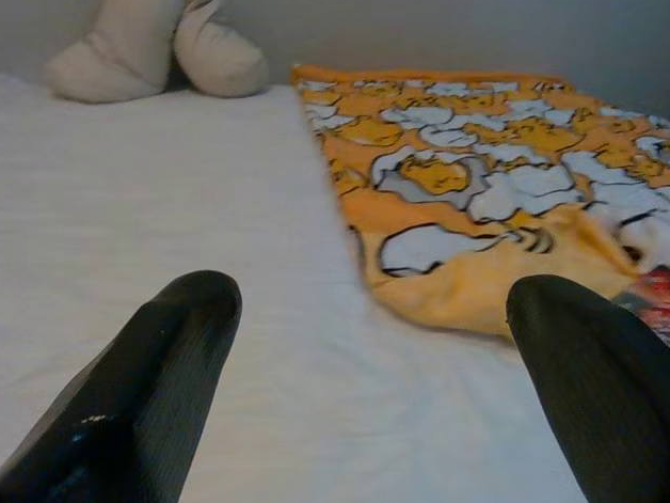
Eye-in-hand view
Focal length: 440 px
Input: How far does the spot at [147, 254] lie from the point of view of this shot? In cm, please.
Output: The depth is 45.6 cm.
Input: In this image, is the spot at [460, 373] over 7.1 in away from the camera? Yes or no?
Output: Yes
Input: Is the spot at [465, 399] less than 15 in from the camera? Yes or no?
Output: Yes
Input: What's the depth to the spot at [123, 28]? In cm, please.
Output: 88.6 cm or so.
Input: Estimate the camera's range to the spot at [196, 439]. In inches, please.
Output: 3.3 in, roughly.
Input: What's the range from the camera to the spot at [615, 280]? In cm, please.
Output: Somewhere near 37.8 cm.
